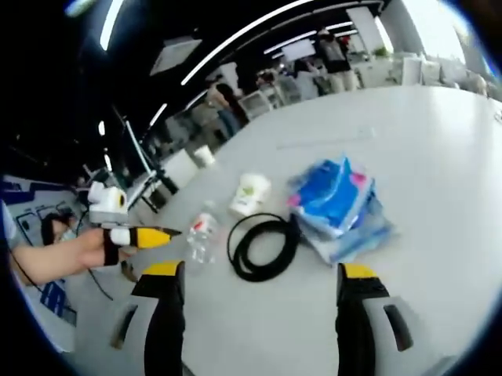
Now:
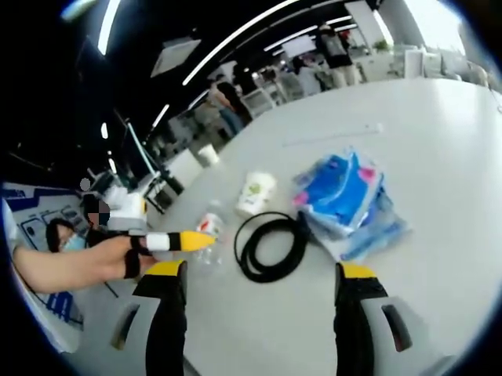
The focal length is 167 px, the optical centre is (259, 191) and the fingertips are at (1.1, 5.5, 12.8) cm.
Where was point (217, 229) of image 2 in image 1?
[210, 229]
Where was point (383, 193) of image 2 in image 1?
[374, 198]
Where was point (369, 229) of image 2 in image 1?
[359, 232]
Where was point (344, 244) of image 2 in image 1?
[334, 246]
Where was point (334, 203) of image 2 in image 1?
[325, 205]
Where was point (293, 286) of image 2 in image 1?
[285, 285]
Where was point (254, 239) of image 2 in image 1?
[247, 239]
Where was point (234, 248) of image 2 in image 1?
[227, 248]
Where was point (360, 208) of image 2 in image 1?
[350, 211]
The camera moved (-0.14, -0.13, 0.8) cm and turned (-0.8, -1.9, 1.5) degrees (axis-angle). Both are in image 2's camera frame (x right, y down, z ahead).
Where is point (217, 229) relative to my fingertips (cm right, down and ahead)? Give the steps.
In image 1: (210, 229)
Lens distortion: small
Corrected for the turn = (210, 229) rotated by (0.8, 1.9, -1.5) degrees = (217, 227)
Shift in y = 227 − 229 = -2 px, too small to triangulate
Depth ≈ 29.9 cm
Right of the camera ≈ -7.9 cm
Down from the camera ≈ 7.1 cm
From the fingertips = (right, down, depth) − fingertips = (-7.9, 7.1, 29.9) − (1.1, 5.5, 12.8) = (-9.0, 1.6, 17.1) cm
Between the fingers? no
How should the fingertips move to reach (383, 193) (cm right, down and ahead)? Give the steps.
In image 1: (374, 198)
Lens distortion: too large to triangulate
Depth ≈ 19.4 cm
Right of the camera ≈ 18.2 cm
Down from the camera ≈ 0.3 cm
From the fingertips = (right, down, depth) − fingertips = (18.2, 0.3, 19.4) − (1.1, 5.5, 12.8) = (17.1, -5.2, 6.6) cm
Between the fingers? no
